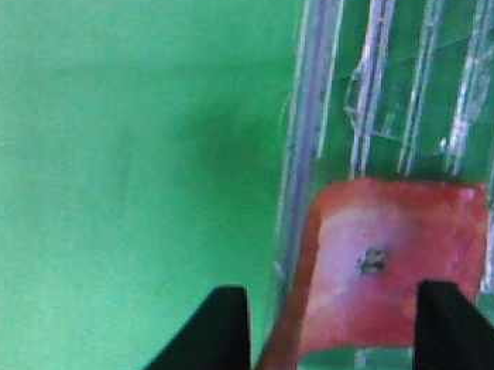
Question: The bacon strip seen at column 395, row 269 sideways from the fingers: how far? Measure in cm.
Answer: right by 1.6 centimeters

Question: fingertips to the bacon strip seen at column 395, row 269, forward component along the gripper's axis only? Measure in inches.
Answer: approx. 1.6 inches

